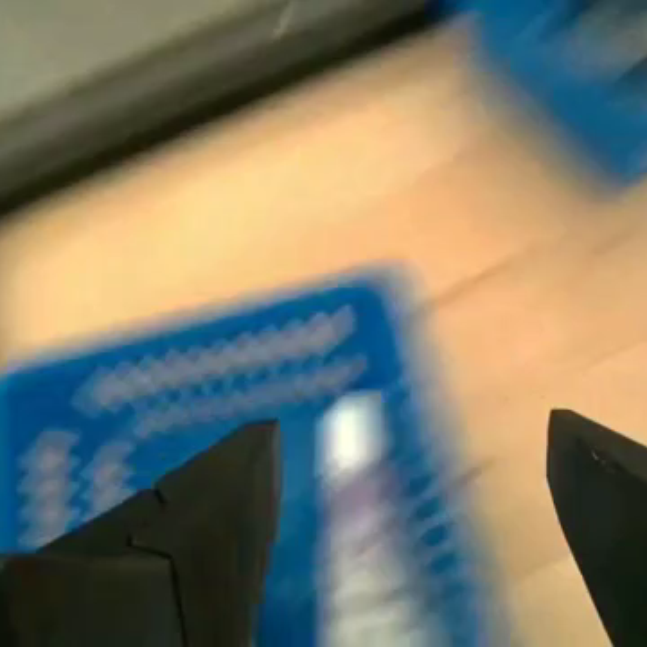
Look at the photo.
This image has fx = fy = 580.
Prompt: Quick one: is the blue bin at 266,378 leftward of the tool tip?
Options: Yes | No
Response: Yes

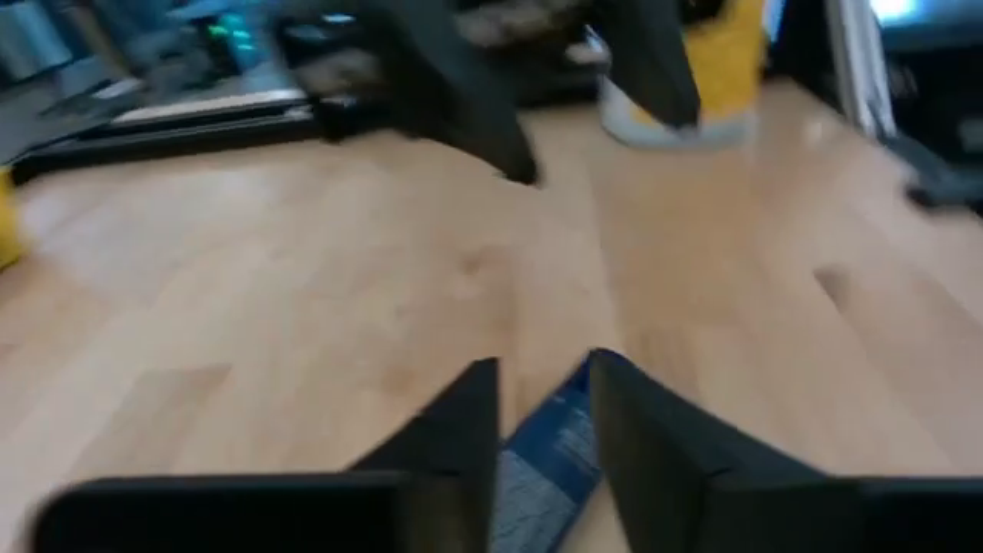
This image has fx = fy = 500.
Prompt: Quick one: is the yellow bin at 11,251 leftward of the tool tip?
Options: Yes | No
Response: Yes

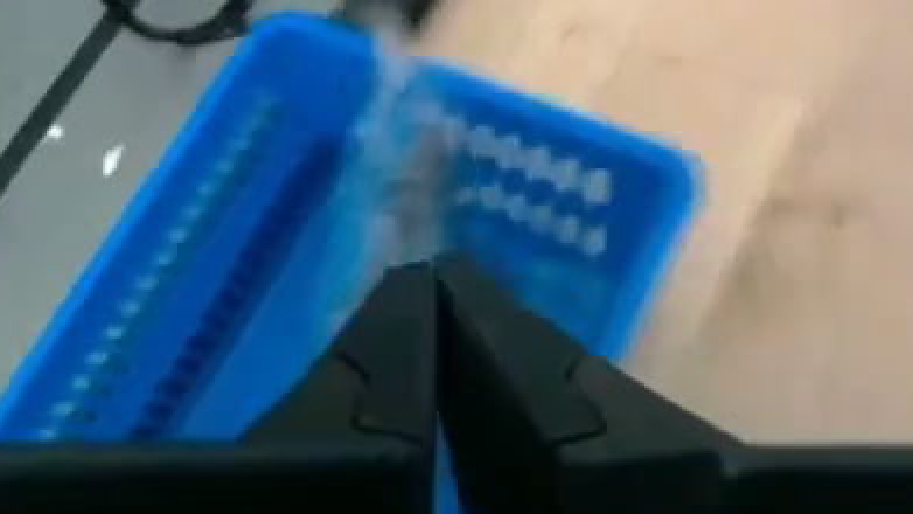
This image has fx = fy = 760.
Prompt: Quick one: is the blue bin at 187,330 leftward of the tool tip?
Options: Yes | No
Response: Yes

